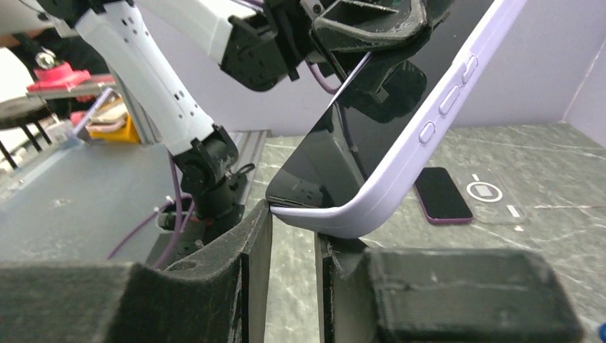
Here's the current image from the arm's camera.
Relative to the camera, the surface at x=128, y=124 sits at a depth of 75.5cm.
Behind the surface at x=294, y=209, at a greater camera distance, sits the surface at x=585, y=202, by 38.6cm.
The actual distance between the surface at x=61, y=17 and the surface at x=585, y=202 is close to 78.3cm.
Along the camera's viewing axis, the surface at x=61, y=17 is 35.7cm out.
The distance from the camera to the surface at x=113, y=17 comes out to 36.7cm.
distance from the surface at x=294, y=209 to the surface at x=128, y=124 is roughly 78.9cm
